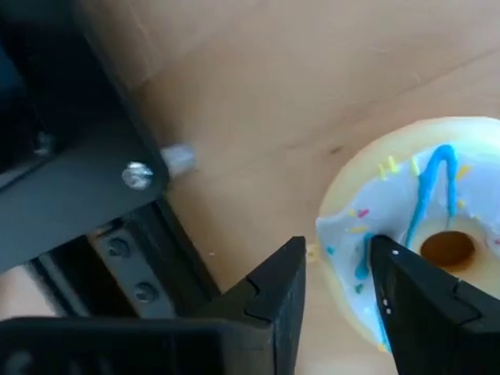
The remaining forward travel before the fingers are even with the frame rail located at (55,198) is 2 cm.
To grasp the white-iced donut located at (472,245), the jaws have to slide right.
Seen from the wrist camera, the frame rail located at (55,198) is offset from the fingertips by 10 cm to the left.
